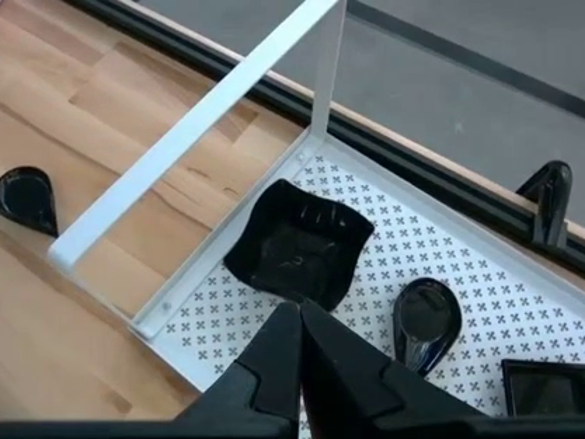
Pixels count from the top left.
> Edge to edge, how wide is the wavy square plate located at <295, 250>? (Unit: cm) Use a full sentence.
The width across the wavy square plate located at <295, 250> works out to 8.8 centimetres.
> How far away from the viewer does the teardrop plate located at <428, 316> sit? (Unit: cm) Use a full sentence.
The teardrop plate located at <428, 316> has a depth from the camera of 33.7 centimetres.
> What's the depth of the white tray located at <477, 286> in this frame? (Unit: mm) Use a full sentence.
From where the picture was taken, the white tray located at <477, 286> is about 355 millimetres away.
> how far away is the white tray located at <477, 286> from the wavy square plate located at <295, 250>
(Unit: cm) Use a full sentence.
The vector from the wavy square plate located at <295, 250> to the white tray located at <477, 286> has a length of 14.5 centimetres.
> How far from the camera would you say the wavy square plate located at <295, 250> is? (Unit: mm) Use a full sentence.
The range from the camera to the wavy square plate located at <295, 250> is 365 millimetres.
